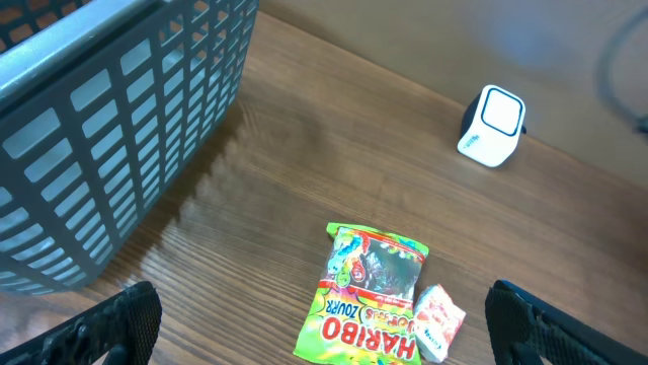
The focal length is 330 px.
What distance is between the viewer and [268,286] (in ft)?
1.242

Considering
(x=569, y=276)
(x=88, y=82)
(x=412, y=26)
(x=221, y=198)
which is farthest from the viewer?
(x=412, y=26)

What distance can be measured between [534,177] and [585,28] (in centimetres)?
26.4

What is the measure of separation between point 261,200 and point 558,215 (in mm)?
534

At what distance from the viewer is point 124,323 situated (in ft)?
0.259

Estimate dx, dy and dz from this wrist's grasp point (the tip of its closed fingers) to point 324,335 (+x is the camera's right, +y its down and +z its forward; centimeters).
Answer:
(0.0, 12.5, 24.6)

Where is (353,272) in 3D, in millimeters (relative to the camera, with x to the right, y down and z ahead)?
(33, 102, 378)

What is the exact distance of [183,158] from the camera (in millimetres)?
384

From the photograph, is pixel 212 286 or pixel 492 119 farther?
pixel 492 119

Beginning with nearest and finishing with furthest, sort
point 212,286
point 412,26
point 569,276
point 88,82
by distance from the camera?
1. point 88,82
2. point 212,286
3. point 569,276
4. point 412,26

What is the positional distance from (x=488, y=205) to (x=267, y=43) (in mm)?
499

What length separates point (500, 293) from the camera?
0.089 metres

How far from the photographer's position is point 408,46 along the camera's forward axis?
25.45 inches

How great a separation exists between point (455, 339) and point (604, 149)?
0.576 meters

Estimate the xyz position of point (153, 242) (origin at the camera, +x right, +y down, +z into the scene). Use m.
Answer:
(-0.194, 0.067, 0.368)

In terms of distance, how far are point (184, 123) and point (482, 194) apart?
19.04 inches

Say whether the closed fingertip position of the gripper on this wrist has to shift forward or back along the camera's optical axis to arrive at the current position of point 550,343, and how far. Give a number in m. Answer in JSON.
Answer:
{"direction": "back", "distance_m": 0.026}

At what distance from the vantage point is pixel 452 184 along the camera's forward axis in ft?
1.836

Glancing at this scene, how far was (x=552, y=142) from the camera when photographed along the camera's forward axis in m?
0.710

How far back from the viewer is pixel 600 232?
1.973 ft

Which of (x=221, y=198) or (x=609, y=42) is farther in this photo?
(x=609, y=42)

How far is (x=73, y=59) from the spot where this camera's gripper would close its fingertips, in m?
0.152

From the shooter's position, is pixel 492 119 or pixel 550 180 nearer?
pixel 492 119

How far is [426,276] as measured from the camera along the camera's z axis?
0.445 metres

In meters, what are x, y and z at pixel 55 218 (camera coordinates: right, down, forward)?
(-0.172, 0.023, 0.207)

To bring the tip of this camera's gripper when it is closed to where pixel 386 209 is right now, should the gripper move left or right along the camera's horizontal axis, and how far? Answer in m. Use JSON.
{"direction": "right", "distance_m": 0.091}

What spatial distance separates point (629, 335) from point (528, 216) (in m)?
0.213
